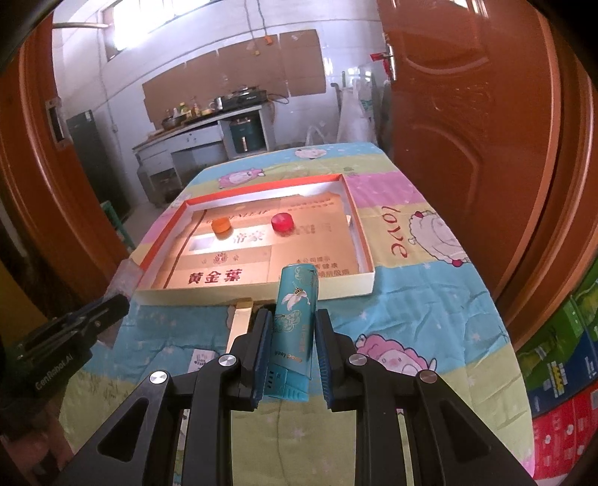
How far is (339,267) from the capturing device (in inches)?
9.98

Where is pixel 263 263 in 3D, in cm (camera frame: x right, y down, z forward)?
(-3.7, 0.9, 27.8)

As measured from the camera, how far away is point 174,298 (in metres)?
0.239

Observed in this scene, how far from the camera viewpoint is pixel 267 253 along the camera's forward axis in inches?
11.43

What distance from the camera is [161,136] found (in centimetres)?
144.4

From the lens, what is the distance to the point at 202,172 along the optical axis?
636 mm

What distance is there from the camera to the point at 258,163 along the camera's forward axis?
58.3 cm

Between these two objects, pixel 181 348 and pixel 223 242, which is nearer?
pixel 181 348

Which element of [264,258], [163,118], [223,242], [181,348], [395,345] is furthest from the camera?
[163,118]

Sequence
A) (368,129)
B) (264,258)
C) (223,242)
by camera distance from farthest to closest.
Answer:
(368,129) > (223,242) > (264,258)

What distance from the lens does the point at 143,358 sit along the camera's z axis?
0.200m

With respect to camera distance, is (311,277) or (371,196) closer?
(311,277)

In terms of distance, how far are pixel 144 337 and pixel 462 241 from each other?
0.775 meters

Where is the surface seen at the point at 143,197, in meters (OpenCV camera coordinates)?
(-1.859, -0.719, 2.337)

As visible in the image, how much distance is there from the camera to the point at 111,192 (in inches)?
78.60

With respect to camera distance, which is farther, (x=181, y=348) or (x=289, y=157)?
(x=289, y=157)

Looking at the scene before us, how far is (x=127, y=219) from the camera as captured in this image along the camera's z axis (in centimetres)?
220.7

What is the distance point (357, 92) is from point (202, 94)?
1457 mm

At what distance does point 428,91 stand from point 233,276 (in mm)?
797

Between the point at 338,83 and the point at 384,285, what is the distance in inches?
81.97

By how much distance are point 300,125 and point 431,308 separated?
202.9 cm

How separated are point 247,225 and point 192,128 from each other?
1615 millimetres

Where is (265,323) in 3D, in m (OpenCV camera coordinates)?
(-0.014, 0.032, 0.106)
